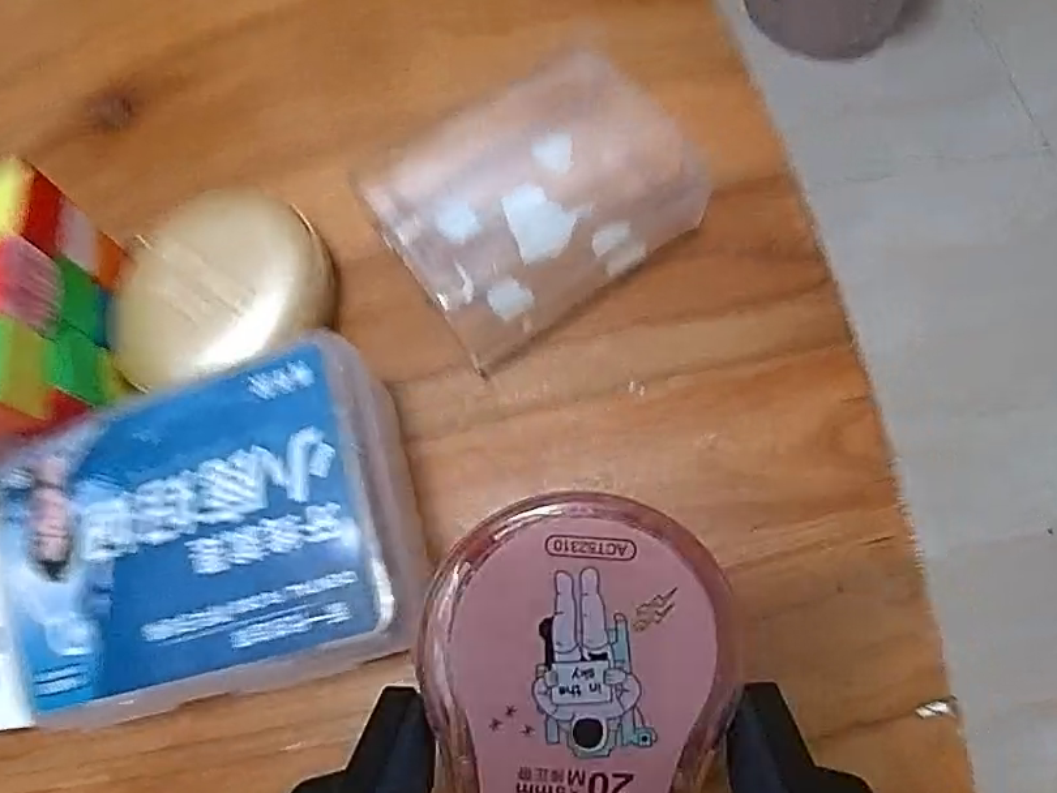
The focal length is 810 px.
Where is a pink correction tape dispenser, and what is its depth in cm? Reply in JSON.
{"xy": [578, 688], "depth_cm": 10.6}
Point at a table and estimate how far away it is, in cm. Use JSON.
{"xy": [598, 388], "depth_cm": 16.6}
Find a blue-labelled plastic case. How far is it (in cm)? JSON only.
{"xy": [218, 530], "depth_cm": 13.0}
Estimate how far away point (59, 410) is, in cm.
13.4
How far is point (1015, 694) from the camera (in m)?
0.773
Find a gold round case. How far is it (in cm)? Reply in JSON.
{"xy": [226, 281], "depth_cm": 15.6}
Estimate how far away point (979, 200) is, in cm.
86.1
